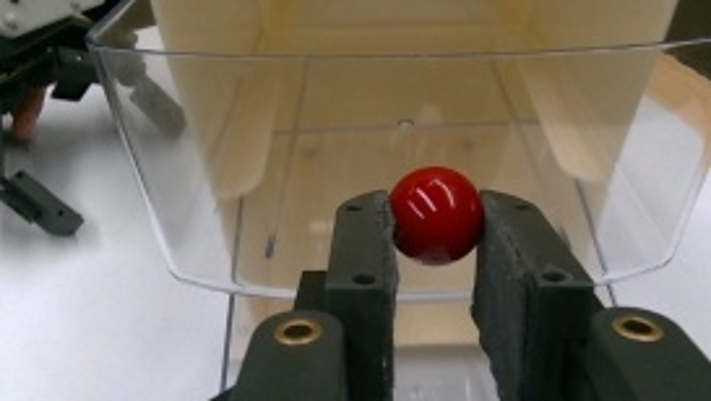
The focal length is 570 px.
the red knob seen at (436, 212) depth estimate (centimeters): 10.1
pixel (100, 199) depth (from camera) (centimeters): 34.1
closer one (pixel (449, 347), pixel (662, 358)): pixel (662, 358)
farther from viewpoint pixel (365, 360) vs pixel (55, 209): pixel (55, 209)
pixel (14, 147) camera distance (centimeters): 38.2
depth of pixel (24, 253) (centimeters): 31.0
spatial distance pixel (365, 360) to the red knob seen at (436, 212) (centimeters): 3.5
